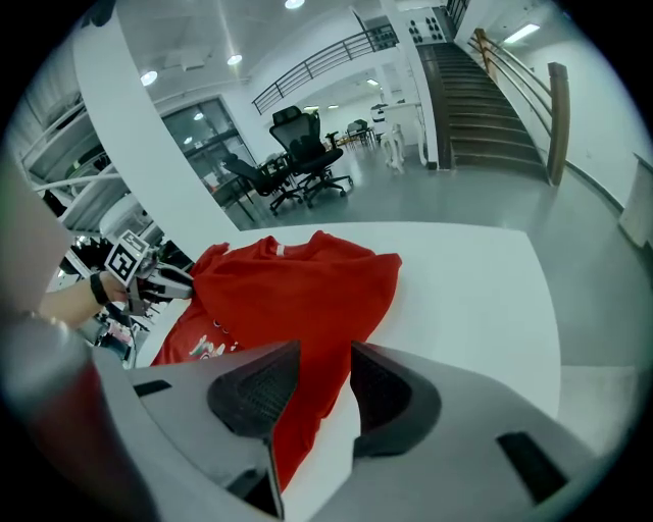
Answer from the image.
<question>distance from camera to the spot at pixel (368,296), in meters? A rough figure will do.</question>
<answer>0.15 meters</answer>
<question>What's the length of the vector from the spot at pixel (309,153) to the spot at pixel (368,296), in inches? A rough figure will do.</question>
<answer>77 inches</answer>
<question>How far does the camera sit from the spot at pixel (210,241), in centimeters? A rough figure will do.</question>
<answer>58 centimeters</answer>
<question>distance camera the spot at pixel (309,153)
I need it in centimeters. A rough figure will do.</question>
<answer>155 centimeters</answer>
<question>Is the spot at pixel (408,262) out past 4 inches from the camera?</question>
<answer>Yes</answer>
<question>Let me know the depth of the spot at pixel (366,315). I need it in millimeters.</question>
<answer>137 millimeters</answer>
